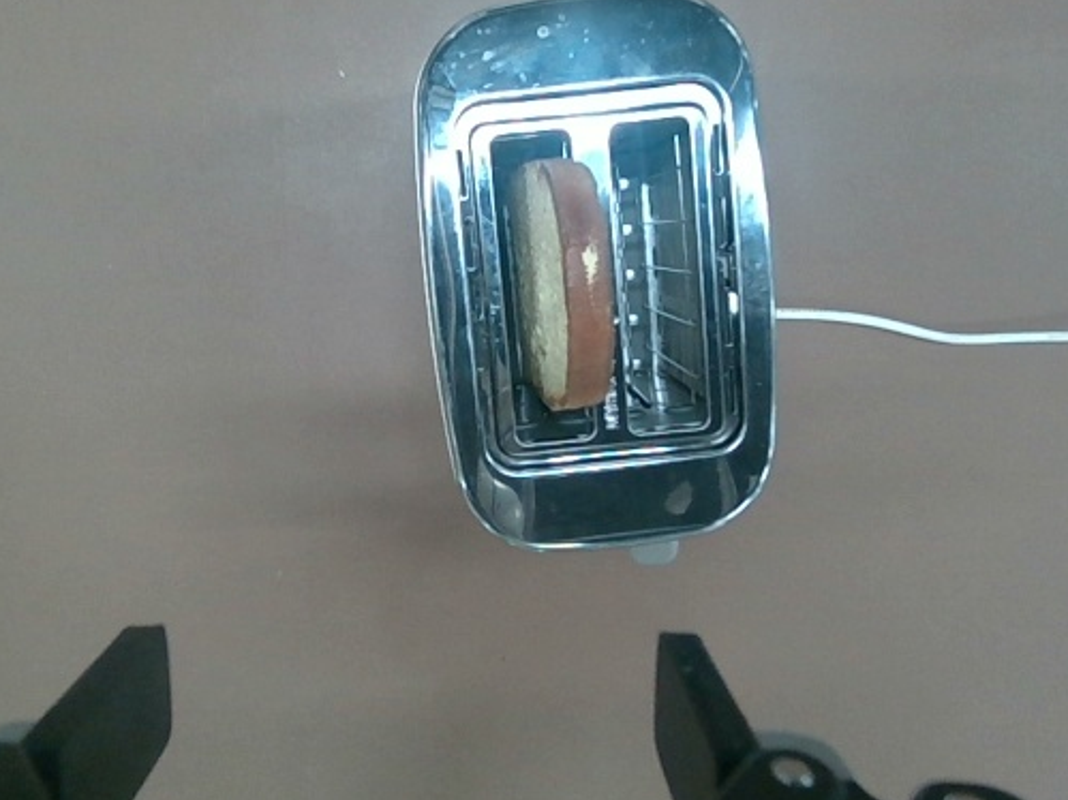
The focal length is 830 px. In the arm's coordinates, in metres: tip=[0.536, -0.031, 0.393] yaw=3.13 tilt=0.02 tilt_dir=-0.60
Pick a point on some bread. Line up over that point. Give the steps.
Bread: at (561, 281)
Where the gripper would land: (457, 431)
Error right in the image: about 0.043 m
Error up in the image: about 0.069 m
Image right, in the arm's axes = (cos(yaw), sin(yaw)) = (cos(3.13), sin(3.13)) = (-1.000, 0.012)
Image up, in the arm's axes = (-sin(yaw), cos(yaw)) = (-0.012, -1.000)
Move = error right * image right + error up * image up = 0.043 * (-1.000, 0.012) + 0.069 * (-0.012, -1.000) = (-0.044, -0.068) m
Target = tip + move = (0.536, -0.031) + (-0.044, -0.068) = (0.492, -0.099) m
Distance to move = sqrt((-0.044)^2 + (-0.068)^2) = 0.081 m
Lined up before the move (within 0.02 m)? 0.081 >= 0.02, so no
